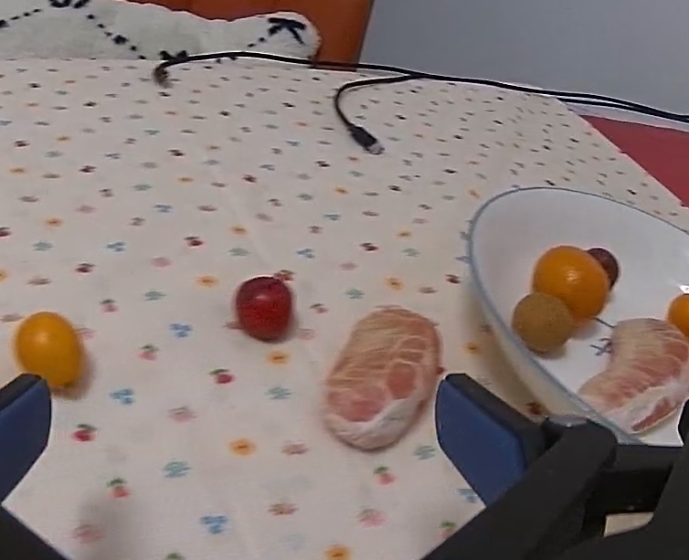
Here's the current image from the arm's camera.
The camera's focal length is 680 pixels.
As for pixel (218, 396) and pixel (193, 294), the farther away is pixel (193, 294).
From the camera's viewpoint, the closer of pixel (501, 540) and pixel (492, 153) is pixel (501, 540).
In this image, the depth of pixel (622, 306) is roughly 35.4 centimeters.
